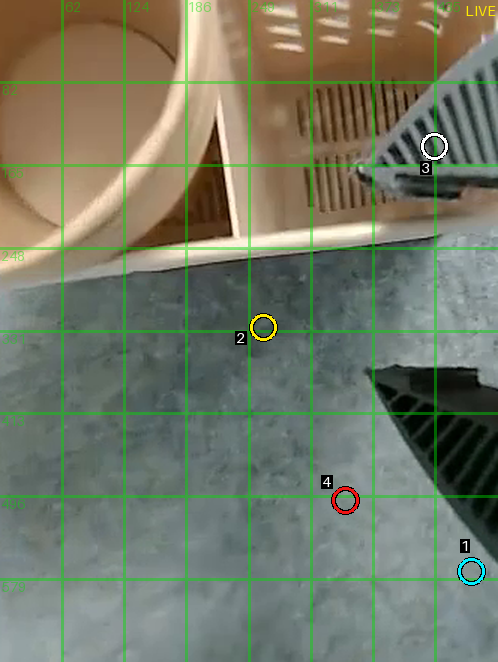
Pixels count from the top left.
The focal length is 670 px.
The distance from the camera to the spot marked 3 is 10.4cm.
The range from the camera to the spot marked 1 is 25.7cm.
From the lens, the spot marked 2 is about 25.6cm away.
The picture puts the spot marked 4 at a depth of 26.0cm.
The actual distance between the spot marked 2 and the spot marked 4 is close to 7.5cm.
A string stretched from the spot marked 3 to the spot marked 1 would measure 20.4cm.
